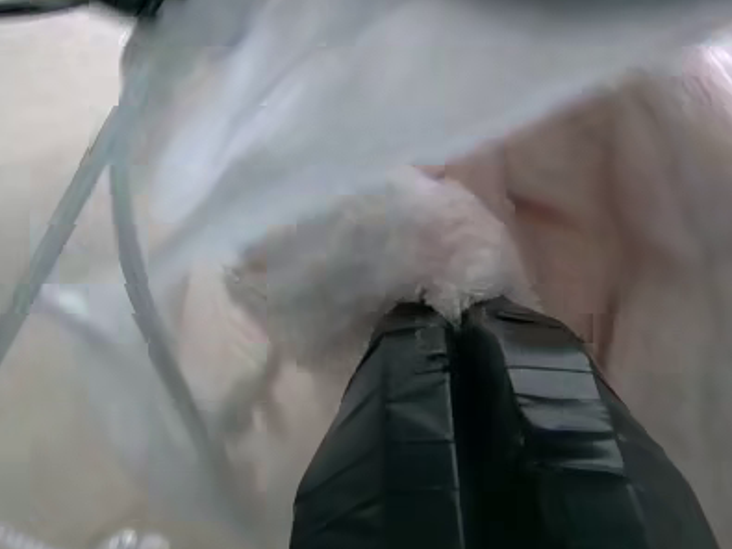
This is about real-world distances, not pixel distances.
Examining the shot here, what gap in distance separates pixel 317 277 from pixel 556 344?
0.032 metres

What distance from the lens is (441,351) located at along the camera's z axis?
0.240ft

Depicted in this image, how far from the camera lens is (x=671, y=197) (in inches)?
3.84

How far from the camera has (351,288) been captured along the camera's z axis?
90mm

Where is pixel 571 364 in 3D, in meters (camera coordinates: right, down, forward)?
(0.019, 0.008, 0.069)

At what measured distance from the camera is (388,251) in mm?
88

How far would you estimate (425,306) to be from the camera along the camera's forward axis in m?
0.083

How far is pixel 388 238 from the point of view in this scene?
0.088m

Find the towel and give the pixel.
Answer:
(719, 308)

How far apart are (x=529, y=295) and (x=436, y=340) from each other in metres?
0.020

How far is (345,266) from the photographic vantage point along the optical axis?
0.090m

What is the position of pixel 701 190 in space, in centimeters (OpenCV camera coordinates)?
(4.4, -1.1, 9.5)

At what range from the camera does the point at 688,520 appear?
0.190 ft

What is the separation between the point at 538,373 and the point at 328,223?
3.5 cm

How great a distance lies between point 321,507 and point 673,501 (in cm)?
2.8
